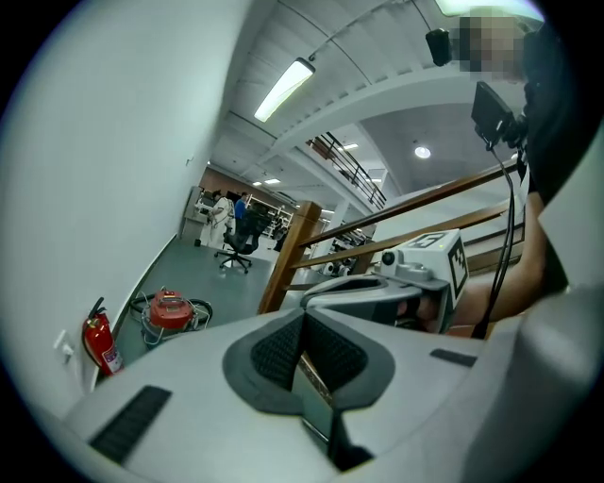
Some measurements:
Input: Is it point [198, 124] or point [186, 276] that's closer to the camera?
Output: point [198, 124]
Input: Tell me if point [250, 116] is farther away than point [211, 302]. Return a boolean.
Output: true
Input: Which sits further from the lens, point [230, 132] or point [345, 274]?
Output: point [345, 274]
Input: Camera-to-point [397, 276] range?
Output: approx. 0.5 ft
Input: what is distance between point [211, 302] and point [186, 276]
Output: approx. 1.7 ft
